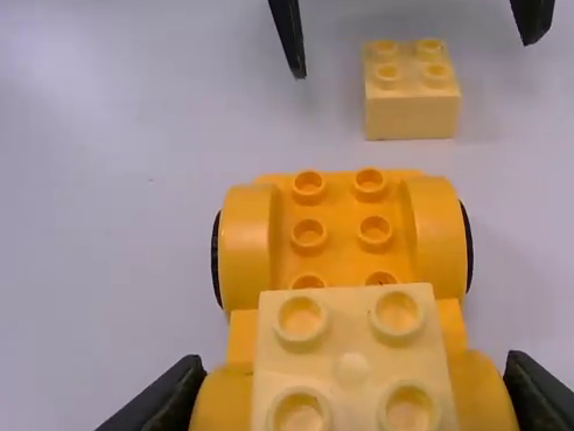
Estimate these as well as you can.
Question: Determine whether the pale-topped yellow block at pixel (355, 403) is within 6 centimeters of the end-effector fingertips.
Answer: yes

